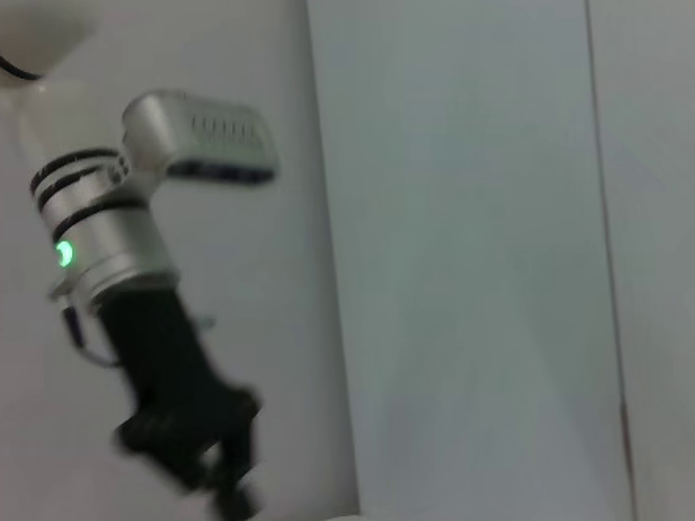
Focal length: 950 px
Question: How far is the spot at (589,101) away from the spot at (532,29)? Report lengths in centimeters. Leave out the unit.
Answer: 7.7

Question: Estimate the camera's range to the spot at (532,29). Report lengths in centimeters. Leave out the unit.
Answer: 66.1

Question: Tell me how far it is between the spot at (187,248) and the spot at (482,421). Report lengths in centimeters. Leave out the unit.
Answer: 33.7

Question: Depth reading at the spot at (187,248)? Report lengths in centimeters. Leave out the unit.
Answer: 91.9

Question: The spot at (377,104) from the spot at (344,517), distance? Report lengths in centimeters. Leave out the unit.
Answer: 41.5

